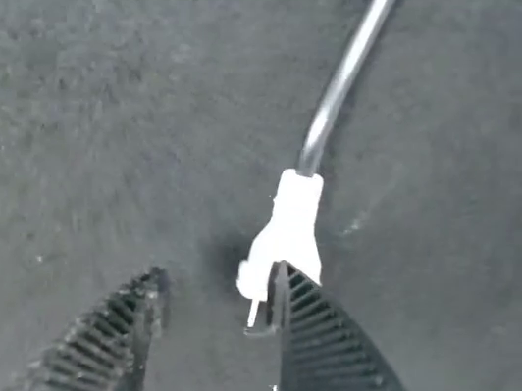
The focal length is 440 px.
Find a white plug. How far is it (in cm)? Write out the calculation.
Location: (287, 238)
Edge pixels: (251, 247), (317, 248)
Apparent span = √((317 − 251)² + (248 − 247)²) = 66 px
Real span ≈ 1.9 cm
Distance from the camera = focal length × real span ÷ apparent span = 440 × 1.9 ÷ 66 = 12.7 cm
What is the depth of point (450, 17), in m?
0.103
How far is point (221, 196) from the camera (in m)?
0.127
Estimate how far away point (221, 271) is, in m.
0.139
